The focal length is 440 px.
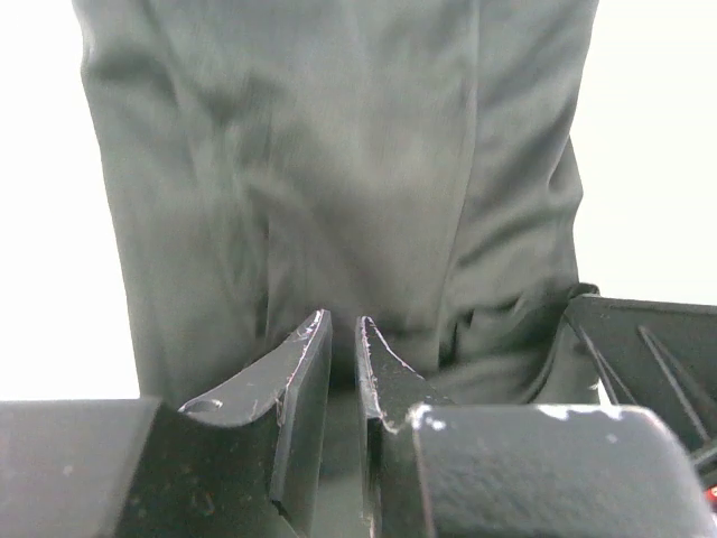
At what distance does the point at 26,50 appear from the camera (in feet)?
0.51

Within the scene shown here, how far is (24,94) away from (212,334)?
0.11 metres

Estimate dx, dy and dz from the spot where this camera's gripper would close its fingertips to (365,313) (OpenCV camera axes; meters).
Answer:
(0.009, -0.001, 0.037)

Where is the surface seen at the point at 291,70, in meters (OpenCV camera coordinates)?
(-0.025, -0.081, 0.174)

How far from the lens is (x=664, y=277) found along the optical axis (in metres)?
0.27

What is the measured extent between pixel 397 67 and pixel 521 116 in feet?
0.22

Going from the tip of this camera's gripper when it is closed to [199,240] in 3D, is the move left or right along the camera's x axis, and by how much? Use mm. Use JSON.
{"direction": "left", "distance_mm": 53}

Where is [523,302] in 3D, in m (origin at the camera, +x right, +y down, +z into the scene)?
(0.085, 0.014, 0.223)

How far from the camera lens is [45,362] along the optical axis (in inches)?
6.14

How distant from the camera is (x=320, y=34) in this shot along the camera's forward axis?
0.18 m

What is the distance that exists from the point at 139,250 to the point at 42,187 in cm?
4.0

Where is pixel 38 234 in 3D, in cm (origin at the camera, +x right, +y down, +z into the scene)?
(-11.3, -1.4, 15.5)

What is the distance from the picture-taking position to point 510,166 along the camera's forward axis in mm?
213

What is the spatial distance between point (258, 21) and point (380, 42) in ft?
0.17

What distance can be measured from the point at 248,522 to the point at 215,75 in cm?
15.4

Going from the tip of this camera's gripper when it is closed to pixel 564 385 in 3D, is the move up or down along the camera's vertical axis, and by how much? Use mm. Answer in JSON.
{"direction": "down", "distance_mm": 42}

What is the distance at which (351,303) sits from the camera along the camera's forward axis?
0.18 meters

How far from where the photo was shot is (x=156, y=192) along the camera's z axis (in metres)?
0.16

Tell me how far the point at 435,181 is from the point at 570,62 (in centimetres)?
10.9

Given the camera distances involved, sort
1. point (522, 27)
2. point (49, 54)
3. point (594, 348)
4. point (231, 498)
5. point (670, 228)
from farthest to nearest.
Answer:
point (670, 228) > point (522, 27) > point (594, 348) > point (49, 54) > point (231, 498)

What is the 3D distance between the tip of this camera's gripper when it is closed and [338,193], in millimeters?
58

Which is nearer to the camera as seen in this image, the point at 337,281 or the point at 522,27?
the point at 337,281

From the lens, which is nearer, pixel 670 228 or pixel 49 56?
pixel 49 56

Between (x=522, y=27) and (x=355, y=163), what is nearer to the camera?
(x=355, y=163)

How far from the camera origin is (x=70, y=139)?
159 mm

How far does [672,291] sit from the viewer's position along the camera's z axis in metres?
0.27

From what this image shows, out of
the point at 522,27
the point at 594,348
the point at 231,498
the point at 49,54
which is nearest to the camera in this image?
the point at 231,498
